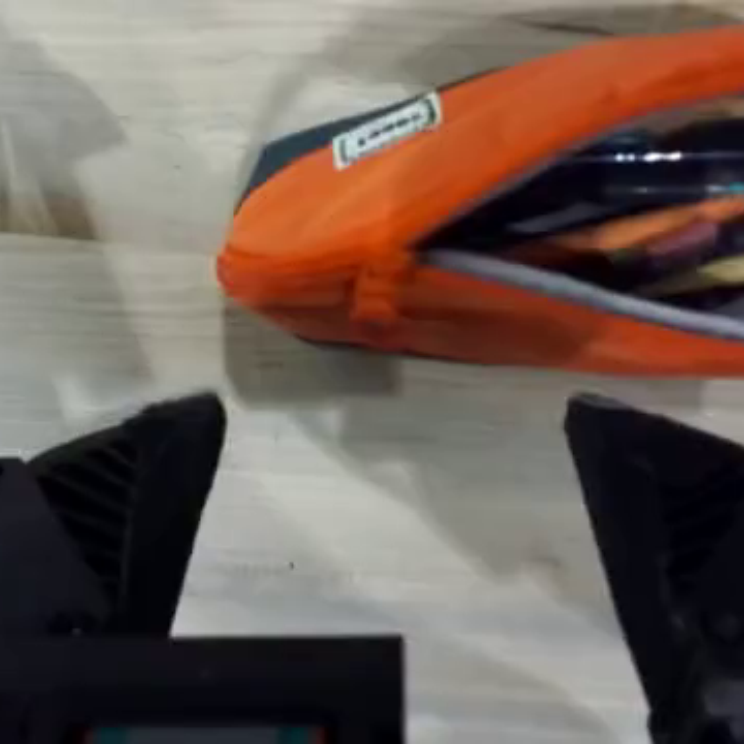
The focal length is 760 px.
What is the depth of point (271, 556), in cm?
33.1
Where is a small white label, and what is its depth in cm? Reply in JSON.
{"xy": [416, 116], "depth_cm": 23.5}
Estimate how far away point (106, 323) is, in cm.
30.6
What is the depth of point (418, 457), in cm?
31.4
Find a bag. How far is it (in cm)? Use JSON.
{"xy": [379, 224], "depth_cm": 19.5}
